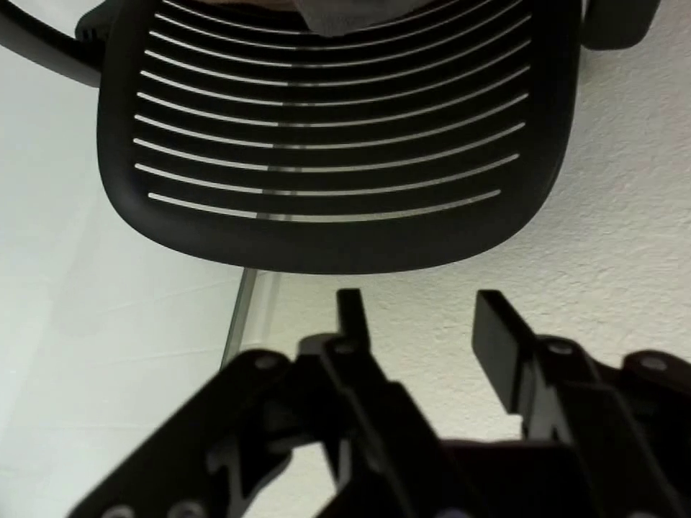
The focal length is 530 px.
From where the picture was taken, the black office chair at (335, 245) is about 53.2 cm away.
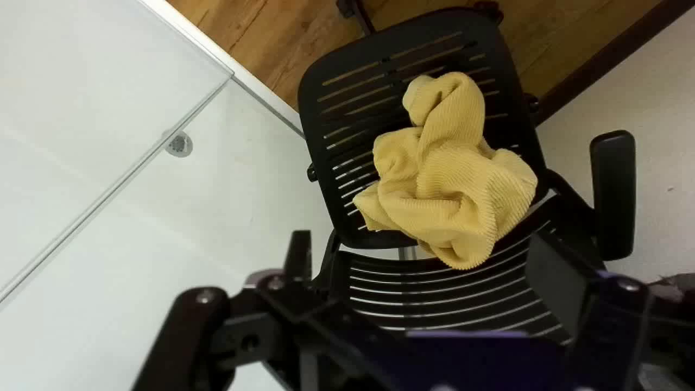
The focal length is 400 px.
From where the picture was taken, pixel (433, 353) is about 8.7 cm away.
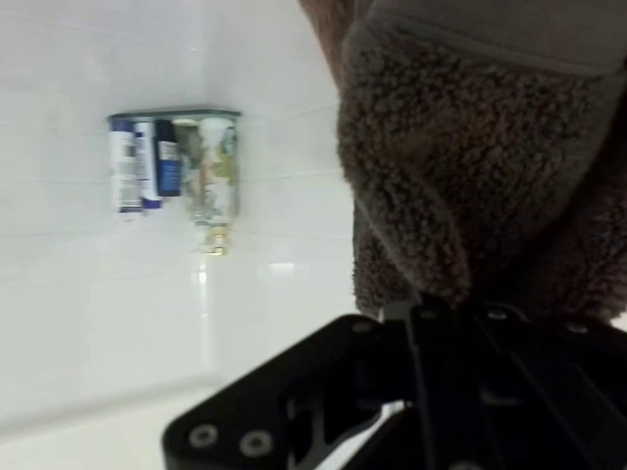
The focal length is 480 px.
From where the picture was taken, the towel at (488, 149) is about 14.7 cm away.
